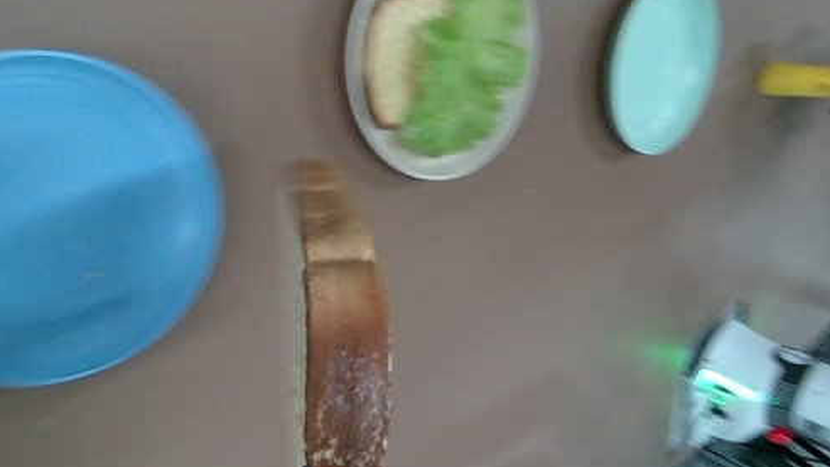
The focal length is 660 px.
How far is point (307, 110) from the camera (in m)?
0.495
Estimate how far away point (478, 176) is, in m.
0.628
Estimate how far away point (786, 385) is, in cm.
100.3
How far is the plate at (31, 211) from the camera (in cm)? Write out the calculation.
Physical size ≈ 19.8 cm
Edges: (28, 51), (28, 385)
Size in the image = 385 − 51 = 334 px
Distance from the camera = focal length × physical size ÷ size in the image = 660 × 19.8 ÷ 334 = 39.1 cm
